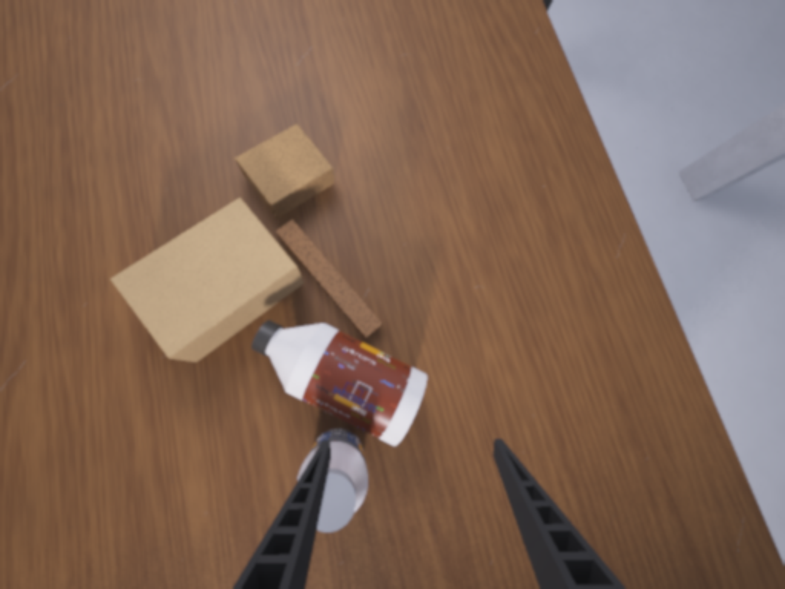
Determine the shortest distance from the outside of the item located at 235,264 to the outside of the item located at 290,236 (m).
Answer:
0.01 m.
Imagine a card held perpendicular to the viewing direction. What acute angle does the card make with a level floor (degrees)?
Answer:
16 deg.
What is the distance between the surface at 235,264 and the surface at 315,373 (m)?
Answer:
0.12 m.
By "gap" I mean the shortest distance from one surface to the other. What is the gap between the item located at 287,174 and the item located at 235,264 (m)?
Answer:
0.02 m.
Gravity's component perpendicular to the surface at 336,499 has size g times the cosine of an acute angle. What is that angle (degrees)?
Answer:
0 deg.
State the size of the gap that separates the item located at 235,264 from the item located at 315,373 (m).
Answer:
0.02 m.
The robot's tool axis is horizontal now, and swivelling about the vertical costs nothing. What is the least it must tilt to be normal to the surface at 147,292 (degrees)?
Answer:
90 deg.
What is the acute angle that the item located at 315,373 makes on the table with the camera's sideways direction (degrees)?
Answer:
26 deg.
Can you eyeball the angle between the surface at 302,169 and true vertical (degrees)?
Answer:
90 deg.
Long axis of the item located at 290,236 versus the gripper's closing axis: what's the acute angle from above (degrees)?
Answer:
49 deg.
